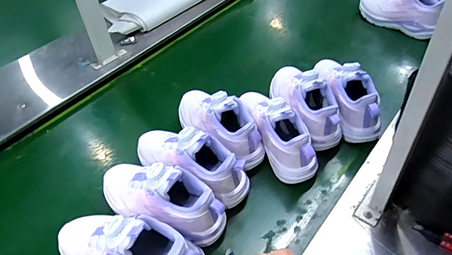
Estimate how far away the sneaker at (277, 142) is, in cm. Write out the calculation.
Edges: (256, 92), (298, 183)
Actual size parallel to the image plane ≈ 17.8 cm
Size in the image = √((298 − 256)² + (183 − 92)²) = 100 px
Focal length ≈ 350 px
Distance from the camera = focal length × actual size ÷ size in the image = 350 × 17.8 ÷ 100 = 62.3 cm
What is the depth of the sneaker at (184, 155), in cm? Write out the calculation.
Edges: (139, 137), (248, 192)
Actual size parallel to the image plane ≈ 19.5 cm
Size in the image = √((248 − 139)² + (192 − 137)²) = 122 px
Distance from the camera = focal length × actual size ÷ size in the image = 350 × 19.5 ÷ 122 = 55.9 cm
